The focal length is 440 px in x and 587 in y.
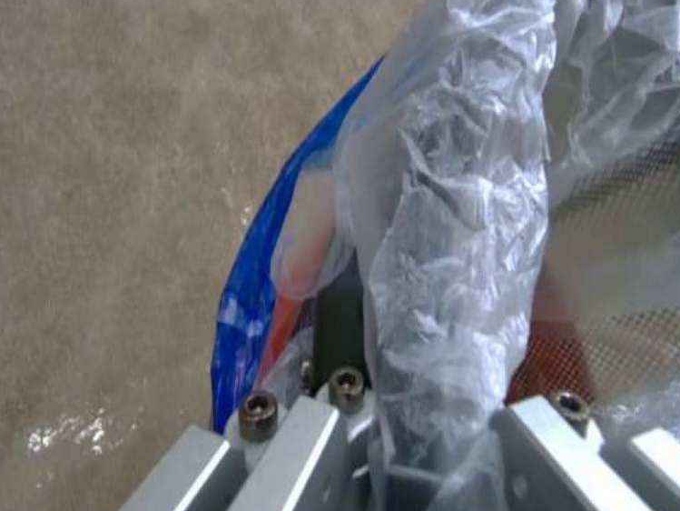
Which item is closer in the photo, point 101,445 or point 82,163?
point 101,445

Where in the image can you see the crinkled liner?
(440, 251)

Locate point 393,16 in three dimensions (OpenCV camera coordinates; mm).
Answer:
(116, -379, 960)

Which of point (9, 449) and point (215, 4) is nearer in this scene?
point (9, 449)

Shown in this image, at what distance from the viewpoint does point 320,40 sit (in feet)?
2.685

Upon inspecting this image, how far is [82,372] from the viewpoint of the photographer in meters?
0.442

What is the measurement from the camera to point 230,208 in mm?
596

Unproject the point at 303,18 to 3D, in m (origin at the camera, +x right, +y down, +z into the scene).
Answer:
(-0.064, -0.321, 0.820)

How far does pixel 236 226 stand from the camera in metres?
0.586

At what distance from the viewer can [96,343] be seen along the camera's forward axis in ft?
1.503

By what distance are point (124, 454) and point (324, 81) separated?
0.542m

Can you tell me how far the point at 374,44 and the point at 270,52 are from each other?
9.48 inches

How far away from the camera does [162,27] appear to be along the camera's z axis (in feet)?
2.165

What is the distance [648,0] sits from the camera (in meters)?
0.136

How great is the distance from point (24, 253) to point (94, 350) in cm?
10.6

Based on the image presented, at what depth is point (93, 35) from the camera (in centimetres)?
60.1

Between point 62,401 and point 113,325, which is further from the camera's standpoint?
point 113,325

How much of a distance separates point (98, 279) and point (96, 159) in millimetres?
121
